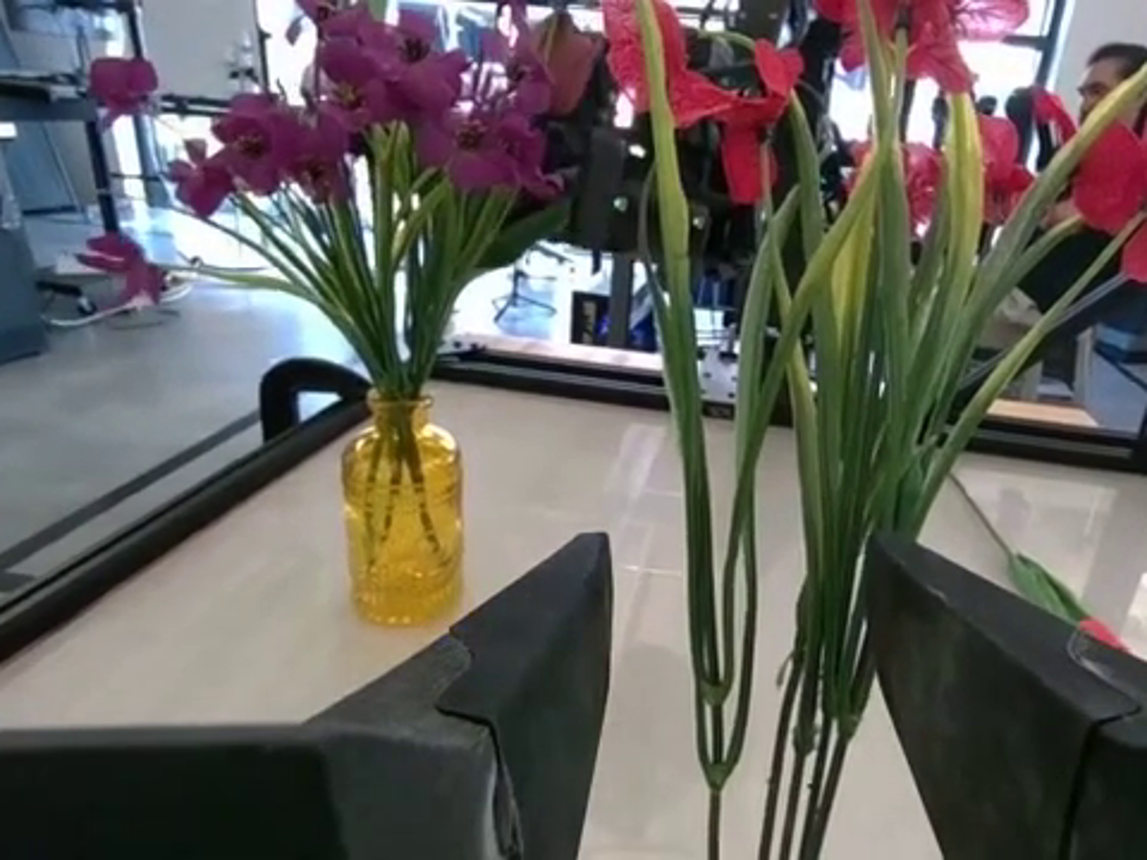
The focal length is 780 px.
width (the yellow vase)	60 mm
